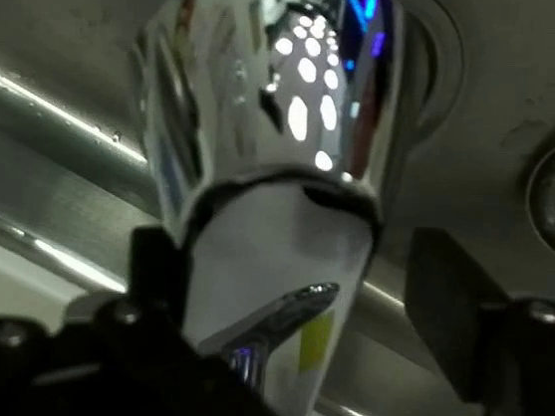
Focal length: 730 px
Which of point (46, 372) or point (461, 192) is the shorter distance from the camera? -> point (46, 372)
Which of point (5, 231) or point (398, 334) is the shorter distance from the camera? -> point (5, 231)
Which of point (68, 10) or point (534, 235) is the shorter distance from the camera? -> point (68, 10)
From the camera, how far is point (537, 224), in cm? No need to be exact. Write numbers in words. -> forty-nine centimetres
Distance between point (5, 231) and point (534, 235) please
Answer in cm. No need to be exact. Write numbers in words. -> thirty-five centimetres
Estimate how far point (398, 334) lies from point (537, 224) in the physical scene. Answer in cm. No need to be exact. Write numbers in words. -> eleven centimetres
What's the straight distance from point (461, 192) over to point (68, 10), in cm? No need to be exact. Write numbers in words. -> twenty-eight centimetres
